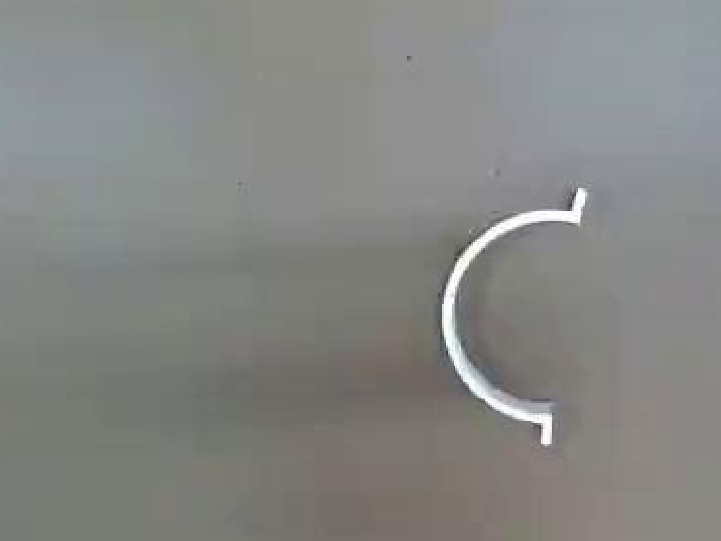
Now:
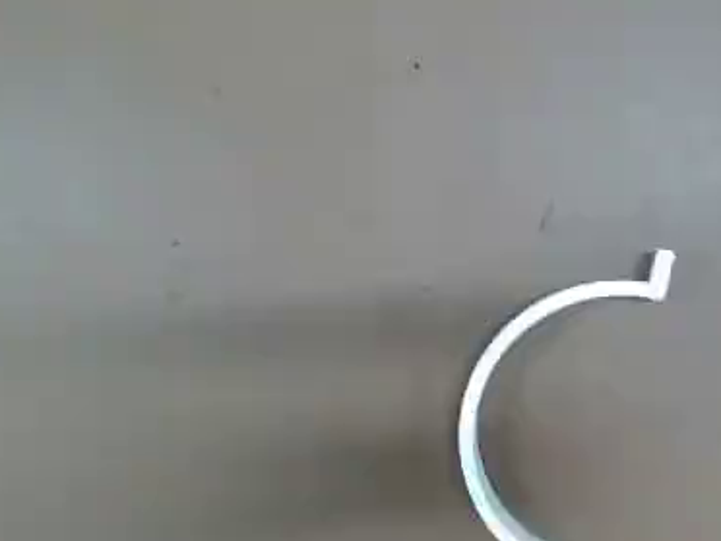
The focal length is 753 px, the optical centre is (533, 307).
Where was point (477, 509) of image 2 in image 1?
[456, 368]
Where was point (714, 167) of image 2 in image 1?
[615, 131]
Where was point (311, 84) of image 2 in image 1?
[332, 74]
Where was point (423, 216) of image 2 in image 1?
[414, 166]
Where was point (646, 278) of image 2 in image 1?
[569, 208]
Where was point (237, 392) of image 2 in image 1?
[288, 291]
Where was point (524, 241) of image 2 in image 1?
[484, 183]
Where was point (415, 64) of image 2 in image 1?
[405, 59]
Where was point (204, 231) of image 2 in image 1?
[261, 179]
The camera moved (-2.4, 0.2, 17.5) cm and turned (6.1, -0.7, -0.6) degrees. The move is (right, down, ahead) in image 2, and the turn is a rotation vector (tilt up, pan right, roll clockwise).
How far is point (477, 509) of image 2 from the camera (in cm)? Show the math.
Same point in image 1: (456, 368)
Lens distortion: small
Without the rotation = (456, 368) rotated by (-6.1, 0.7, 0.6) degrees = (463, 449)
Parallax in y = 449 − 509 = -60 px
Pixels from centre = 449 − 307 = 142 px
Depth = (focal length × move down − pixels from centre × move ahead) ÷ parallax = (753 × 0.2 − 142 × 17.5) ÷ (-60) = (150.6 − 2485) ÷ (-60) = -2334.4 ÷ (-60) = 38.9 cm
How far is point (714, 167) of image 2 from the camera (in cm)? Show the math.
Same point in image 1: (615, 131)
Lens distortion: small
Without the rotation = (615, 131) rotated by (-6.1, 0.7, 0.6) degrees = (624, 215)
Parallax in x = 624 − 714 = -90 px
Pixels from centre = 624 − 533 = 91 px
Depth = (focal length × move right − pixels from centre × move ahead) ÷ parallax = (753 × (-2.4) − 91 × 17.5) ÷ (-90) = (-1807.2 − 1592.5) ÷ (-90) = -3399.7 ÷ (-90) = 37.8 cm
